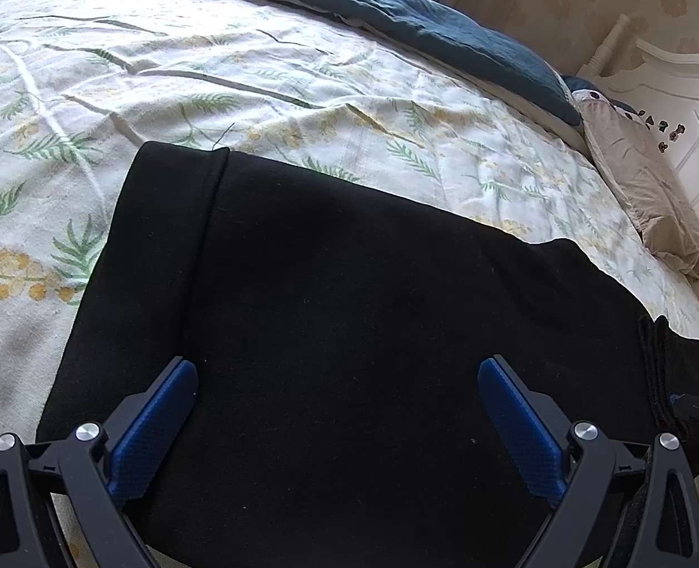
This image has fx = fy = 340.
Compare the depth of the point at <570, 298> and the point at <326, 446>. Which is farther? the point at <570, 298>
Can the camera see the bed right now? Write 1 for yes and 0 for no. 1
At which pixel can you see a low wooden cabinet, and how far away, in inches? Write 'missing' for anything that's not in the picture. missing
What's the depth to the point at <490, 492>? roughly 4 in
